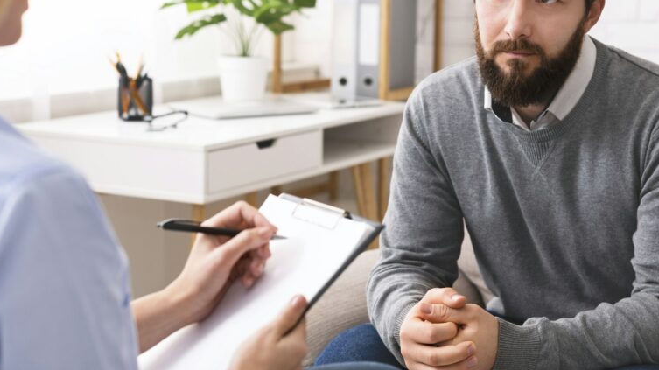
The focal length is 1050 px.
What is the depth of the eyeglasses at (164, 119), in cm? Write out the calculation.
Edge pixels: (146, 125), (189, 115)
Real size: about 11.1 cm
Size in pixels = sqrt((189 - 146)^2 + (125 - 115)^2) = 44 px
Distance = focal length * real size / size in pixels = 1050 * 11.1 / 44 = 264.9 cm
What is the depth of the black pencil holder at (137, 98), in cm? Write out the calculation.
Edge pixels: (143, 75), (143, 121)
Real size: about 11.6 cm
Size in pixels = 121 - 75 = 46 px
Distance = focal length * real size / size in pixels = 1050 * 11.6 / 46 = 264.8 cm
